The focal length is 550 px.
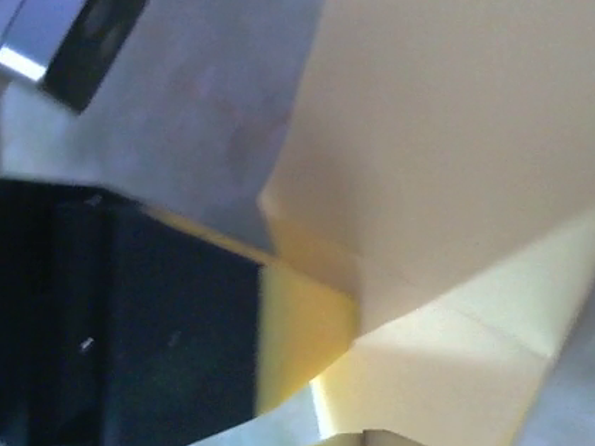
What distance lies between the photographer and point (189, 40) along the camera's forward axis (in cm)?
20.1

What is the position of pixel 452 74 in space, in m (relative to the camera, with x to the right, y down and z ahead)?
(0.040, -0.038, 0.139)

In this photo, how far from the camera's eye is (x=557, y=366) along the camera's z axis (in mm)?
122

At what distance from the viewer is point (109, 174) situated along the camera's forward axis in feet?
0.75

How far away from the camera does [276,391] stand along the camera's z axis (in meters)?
0.13

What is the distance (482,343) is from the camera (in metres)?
0.13

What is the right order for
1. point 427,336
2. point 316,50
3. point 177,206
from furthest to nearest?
1. point 177,206
2. point 316,50
3. point 427,336

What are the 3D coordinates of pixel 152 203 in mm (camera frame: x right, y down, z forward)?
(-54, -7, 213)

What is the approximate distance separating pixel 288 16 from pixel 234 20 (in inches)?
0.91

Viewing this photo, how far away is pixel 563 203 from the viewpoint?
122 mm

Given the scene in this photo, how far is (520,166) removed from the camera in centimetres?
12.8

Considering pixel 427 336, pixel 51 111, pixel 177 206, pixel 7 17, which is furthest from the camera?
pixel 51 111

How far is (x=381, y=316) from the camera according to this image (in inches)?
5.95

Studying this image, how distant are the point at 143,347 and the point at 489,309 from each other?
0.08m

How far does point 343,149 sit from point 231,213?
48 millimetres

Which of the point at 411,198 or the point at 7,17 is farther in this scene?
the point at 411,198

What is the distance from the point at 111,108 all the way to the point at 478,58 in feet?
0.50

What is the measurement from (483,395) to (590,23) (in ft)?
0.30

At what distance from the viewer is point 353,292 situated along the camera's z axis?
157 mm

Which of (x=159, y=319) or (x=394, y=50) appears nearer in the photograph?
(x=159, y=319)

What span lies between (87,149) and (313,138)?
0.12 m

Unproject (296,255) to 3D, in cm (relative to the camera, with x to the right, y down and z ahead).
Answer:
(0.0, 1.0, 17.0)
